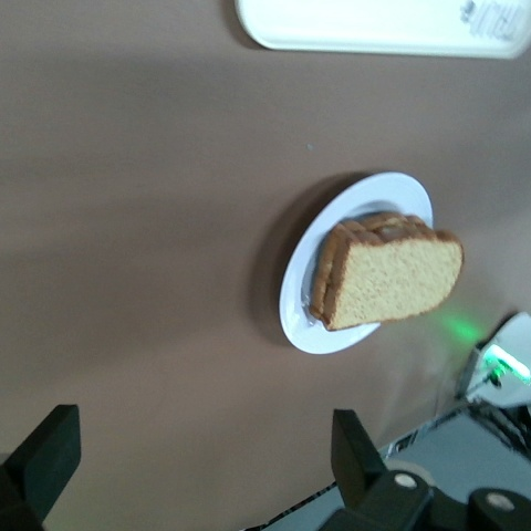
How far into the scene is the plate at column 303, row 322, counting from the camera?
0.465 metres
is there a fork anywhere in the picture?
no, no fork in view
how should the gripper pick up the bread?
grip it gently by the crust so the soft middle doesn't get squashed.
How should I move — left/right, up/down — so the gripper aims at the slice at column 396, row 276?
right by 0.175 metres, up by 0.033 metres
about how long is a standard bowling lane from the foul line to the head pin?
it's about 60 feet, or a bit over 18 metres.
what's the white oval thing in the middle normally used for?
it's a plate, normally used for holding or serving food.
